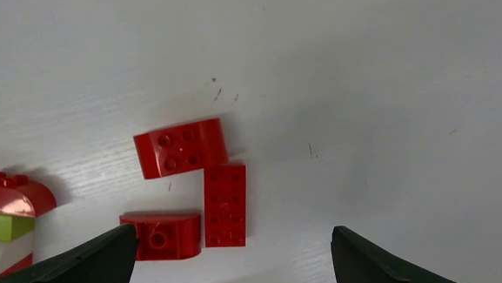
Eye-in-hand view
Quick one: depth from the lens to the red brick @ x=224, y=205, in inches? Roughly 10.1 inches.
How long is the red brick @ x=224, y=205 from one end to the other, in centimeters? Somewhere around 6.3 centimeters.
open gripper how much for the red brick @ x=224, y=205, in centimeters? It's about 3.1 centimeters across.
